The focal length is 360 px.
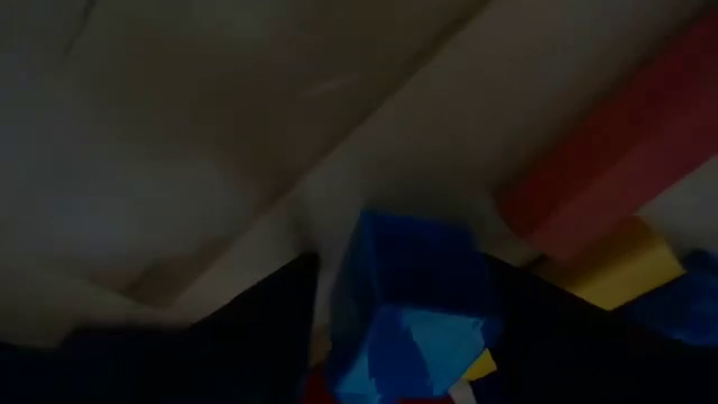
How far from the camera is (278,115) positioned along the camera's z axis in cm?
7.8

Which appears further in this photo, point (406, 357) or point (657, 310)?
point (657, 310)

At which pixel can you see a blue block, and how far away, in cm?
(415, 279), 8.0 cm

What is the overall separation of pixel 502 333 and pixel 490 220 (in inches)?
1.28

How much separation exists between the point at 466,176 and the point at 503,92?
2.3 centimetres

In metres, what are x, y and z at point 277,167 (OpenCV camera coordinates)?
(-0.020, -0.009, 0.087)

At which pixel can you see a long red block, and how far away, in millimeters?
(613, 168), 78 millimeters

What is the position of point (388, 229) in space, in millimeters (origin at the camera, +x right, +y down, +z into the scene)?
(7, 6, 93)

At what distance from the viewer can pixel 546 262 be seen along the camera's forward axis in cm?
11.3

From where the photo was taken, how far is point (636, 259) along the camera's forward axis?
9.6 centimetres

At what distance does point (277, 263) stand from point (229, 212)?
22 millimetres

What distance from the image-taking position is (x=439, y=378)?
8.8 centimetres

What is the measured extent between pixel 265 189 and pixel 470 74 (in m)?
0.05

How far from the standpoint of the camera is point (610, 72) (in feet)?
0.26

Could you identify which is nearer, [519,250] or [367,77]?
[367,77]

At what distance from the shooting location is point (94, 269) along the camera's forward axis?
0.10 meters

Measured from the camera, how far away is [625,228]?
0.327 feet

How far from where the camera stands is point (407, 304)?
7.4 cm

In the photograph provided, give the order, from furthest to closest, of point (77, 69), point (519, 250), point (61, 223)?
point (519, 250) > point (61, 223) > point (77, 69)
